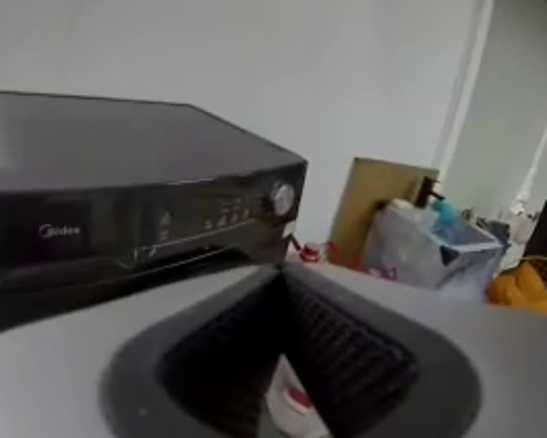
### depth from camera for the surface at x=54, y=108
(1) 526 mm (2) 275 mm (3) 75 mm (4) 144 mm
(1) 526 mm

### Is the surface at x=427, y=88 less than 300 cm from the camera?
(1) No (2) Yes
(2) Yes

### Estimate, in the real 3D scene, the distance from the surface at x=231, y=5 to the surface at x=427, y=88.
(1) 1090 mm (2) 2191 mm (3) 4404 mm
(1) 1090 mm

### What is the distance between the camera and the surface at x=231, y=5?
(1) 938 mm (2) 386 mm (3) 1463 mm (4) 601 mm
(1) 938 mm

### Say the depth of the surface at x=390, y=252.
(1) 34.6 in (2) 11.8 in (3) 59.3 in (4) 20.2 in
(3) 59.3 in

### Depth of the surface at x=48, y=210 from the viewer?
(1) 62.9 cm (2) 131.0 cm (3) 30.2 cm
(3) 30.2 cm

